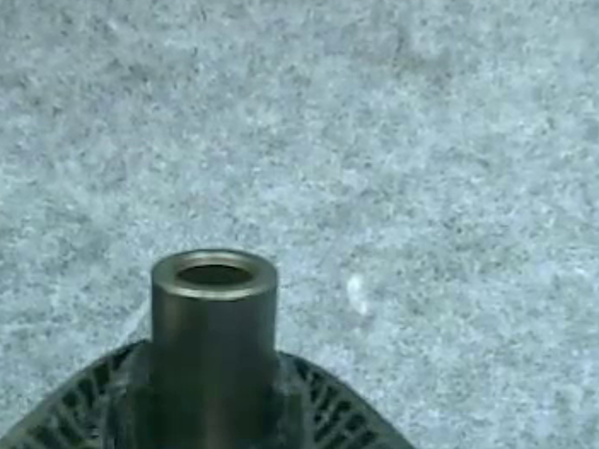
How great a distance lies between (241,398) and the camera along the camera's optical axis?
4.32 inches

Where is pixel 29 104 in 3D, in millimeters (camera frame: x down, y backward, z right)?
(-31, -195, -70)

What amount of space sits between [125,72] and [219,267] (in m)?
0.101

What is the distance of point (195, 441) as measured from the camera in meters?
0.111

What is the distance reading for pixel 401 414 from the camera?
17.9 cm

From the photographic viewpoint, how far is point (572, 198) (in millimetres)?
190

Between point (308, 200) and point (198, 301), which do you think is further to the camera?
point (308, 200)

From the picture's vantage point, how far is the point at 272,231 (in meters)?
0.188

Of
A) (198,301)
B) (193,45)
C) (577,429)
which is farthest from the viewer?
(193,45)

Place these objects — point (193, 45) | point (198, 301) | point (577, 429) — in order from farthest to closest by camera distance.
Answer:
point (193, 45), point (577, 429), point (198, 301)

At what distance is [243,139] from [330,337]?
5.4 cm

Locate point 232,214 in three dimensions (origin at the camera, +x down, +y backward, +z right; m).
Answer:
(-0.003, -0.189, -0.016)

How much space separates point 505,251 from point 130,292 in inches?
3.58

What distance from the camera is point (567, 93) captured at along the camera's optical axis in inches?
7.73

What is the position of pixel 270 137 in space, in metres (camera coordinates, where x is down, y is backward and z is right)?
(-0.022, -0.193, -0.007)

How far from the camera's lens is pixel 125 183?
0.191 metres

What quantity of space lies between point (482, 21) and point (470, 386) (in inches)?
3.62

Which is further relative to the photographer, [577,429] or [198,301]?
[577,429]

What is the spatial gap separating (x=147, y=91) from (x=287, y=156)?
4.0 centimetres

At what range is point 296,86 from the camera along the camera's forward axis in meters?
0.196

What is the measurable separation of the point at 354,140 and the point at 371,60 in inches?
0.87

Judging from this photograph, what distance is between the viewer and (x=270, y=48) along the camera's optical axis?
0.199m

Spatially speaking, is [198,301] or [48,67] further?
[48,67]
